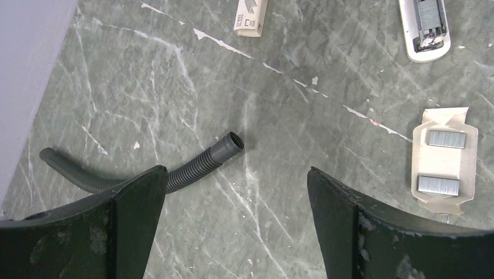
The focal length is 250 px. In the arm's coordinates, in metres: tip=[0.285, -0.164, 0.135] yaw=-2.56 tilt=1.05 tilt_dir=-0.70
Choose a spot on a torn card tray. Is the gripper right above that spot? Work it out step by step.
Torn card tray: at (443, 161)
Spot straight below the gripper: (293, 168)
Offset right in the image ≈ 0.125 m
Offset up in the image ≈ 0.008 m
Image right, in the arm's axes = (cos(yaw), sin(yaw)) = (cos(-2.56), sin(-2.56)) = (-0.836, -0.549)
Image up, in the arm's axes = (-sin(yaw), cos(yaw)) = (0.549, -0.836)
Move = offset right × image right + offset up × image up = 0.125 × (-0.836, -0.549) + 0.008 × (0.549, -0.836) = (-0.100, -0.075) m
New position = tip + move = (0.285, -0.164) + (-0.100, -0.075) = (0.185, -0.239) m
Distance to move = √((-0.100)² + (-0.075)²) = 0.125 m
Lined up (within 0.02 m)? 0.125 ≥ 0.02, so no
